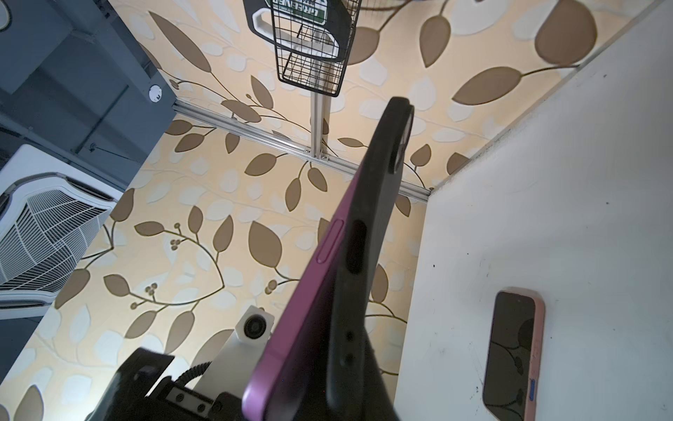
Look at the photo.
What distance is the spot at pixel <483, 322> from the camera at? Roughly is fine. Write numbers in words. thirty-nine centimetres
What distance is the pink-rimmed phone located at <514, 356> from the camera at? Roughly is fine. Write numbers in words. thirty centimetres
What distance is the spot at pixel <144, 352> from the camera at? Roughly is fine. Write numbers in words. fifteen centimetres
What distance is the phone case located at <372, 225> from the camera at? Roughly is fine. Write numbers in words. seven centimetres
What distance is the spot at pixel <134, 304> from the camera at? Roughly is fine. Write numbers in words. sixty-six centimetres
